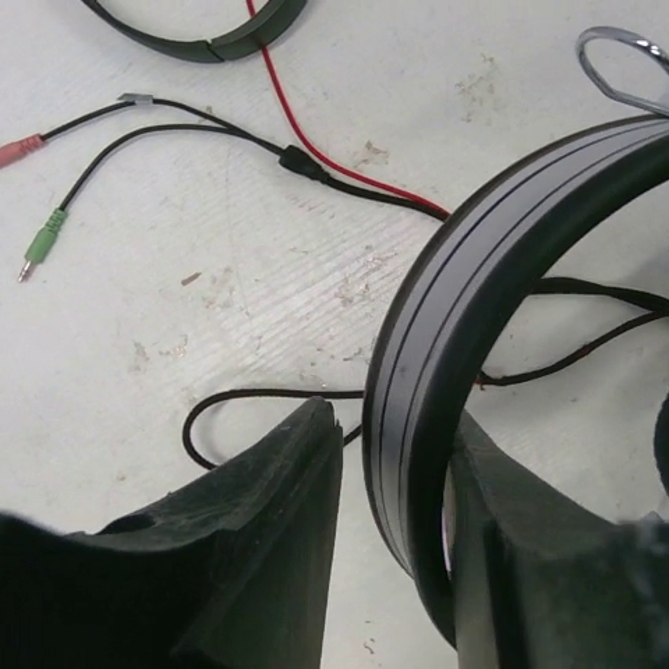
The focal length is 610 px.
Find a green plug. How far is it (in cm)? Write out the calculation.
Pixel: (46, 236)
Edge pixels: (21, 280), (62, 209)
Span in pixels = sqrt((62 - 21)**2 + (280 - 209)**2) = 82 px
True span ~ 4.8 cm
Distance = focal length * true span / span in pixels = 610 * 4.8 / 82 = 35.7 cm
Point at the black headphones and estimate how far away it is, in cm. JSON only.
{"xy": [219, 49], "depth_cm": 31.9}
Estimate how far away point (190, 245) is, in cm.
34.2
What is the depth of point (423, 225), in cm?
33.7
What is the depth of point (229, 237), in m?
0.341
